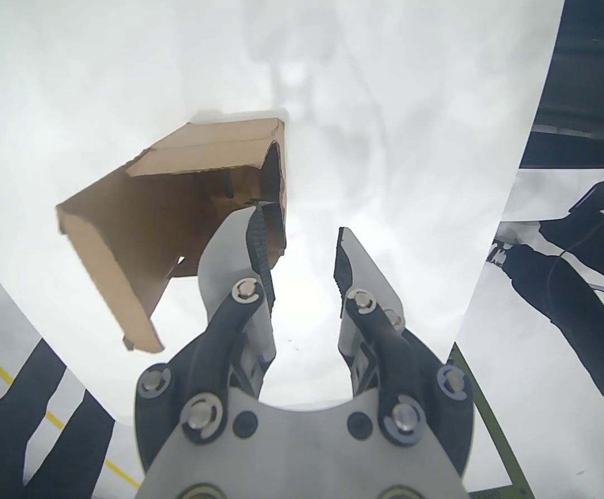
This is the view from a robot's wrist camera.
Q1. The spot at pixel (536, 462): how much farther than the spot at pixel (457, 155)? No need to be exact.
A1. It's 226 cm deeper.

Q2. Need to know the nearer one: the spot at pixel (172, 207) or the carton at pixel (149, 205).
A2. The nearer one is the carton at pixel (149, 205).

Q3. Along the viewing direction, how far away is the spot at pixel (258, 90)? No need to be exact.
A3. Somewhere near 21 cm.

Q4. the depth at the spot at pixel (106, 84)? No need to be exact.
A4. That's 20 cm.

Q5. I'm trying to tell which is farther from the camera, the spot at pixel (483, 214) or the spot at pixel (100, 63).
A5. The spot at pixel (483, 214) is further away.

